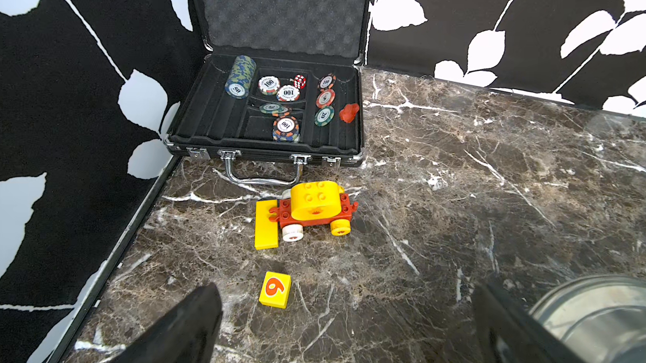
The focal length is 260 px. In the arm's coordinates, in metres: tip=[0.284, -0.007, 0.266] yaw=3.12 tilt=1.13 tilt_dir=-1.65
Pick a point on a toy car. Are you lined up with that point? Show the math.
Toy car: at (311, 204)
Where the gripper would land if lowered straight down: (321, 342)
Offset right in the image ≈ -0.021 m
Offset up in the image ≈ 0.123 m
Image right, in the arm's axes = (cos(yaw), sin(yaw)) = (cos(3.12), sin(3.12)) = (-1.000, 0.022)
Image up, in the arm's axes = (-sin(yaw), cos(yaw)) = (-0.022, -1.000)
Move = offset right × image right + offset up × image up = -0.021 × (-1.000, 0.022) + 0.123 × (-0.022, -1.000) = (0.018, -0.123) m
Target = tip + move = (0.284, -0.007) + (0.018, -0.123) = (0.302, -0.130) m
Length of the move = √(0.018² + (-0.123)²) = 0.124 m
Lined up (within 0.02 m)? 0.124 ≥ 0.02, so no
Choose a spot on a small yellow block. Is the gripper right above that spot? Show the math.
Small yellow block: at (277, 282)
Where the gripper would land if lowered straight down: (321, 342)
Offset right in the image ≈ -0.052 m
Offset up in the image ≈ 0.050 m
Image right, in the arm's axes = (cos(yaw), sin(yaw)) = (cos(3.12), sin(3.12)) = (-1.000, 0.022)
Image up, in the arm's axes = (-sin(yaw), cos(yaw)) = (-0.022, -1.000)
Move = offset right × image right + offset up × image up = -0.052 × (-1.000, 0.022) + 0.050 × (-0.022, -1.000) = (0.051, -0.051) m
Target = tip + move = (0.284, -0.007) + (0.051, -0.051) = (0.335, -0.058) m
Length of the move = √(0.051² + (-0.051)²) = 0.072 m
Lined up (within 0.02 m)? 0.072 ≥ 0.02, so no
